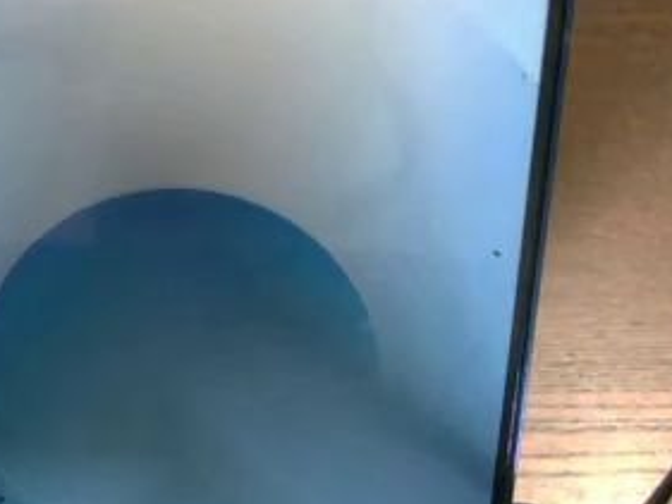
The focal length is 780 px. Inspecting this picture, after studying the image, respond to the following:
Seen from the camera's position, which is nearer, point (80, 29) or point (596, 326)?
point (80, 29)

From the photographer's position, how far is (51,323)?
0.257 feet

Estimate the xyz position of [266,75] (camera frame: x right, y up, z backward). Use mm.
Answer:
(-7, 17, -75)

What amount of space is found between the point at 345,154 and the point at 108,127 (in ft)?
0.077

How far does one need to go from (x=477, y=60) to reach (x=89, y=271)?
0.043m

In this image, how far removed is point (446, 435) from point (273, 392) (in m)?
0.019

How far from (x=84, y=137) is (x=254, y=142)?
17mm

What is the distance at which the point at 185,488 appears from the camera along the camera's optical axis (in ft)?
0.280

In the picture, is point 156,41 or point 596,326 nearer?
point 156,41

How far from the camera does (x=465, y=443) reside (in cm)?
8.8

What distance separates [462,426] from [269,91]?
0.136ft

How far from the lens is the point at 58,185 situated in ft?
0.244

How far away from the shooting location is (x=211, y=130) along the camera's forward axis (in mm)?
76

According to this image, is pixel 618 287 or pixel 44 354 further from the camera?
pixel 618 287

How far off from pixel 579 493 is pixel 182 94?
0.312 meters

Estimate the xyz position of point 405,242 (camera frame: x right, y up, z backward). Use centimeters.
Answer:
(0.7, 0.1, -8.1)

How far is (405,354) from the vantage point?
0.277ft

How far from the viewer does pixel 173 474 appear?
8.5 centimetres

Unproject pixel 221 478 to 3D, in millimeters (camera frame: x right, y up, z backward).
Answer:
(-13, -25, -86)

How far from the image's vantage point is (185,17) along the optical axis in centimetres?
7.3

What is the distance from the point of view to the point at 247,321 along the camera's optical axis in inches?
3.20
